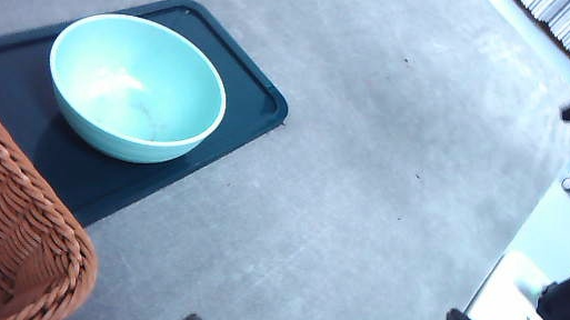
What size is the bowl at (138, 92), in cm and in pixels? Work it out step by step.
True size ≈ 11.8 cm
Edge pixels: (71, 24), (193, 147)
Size in pixels = sqrt((193 - 71)^2 + (147 - 24)^2) = 173 px
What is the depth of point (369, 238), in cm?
47.8
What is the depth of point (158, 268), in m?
0.361
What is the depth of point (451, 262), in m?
0.518
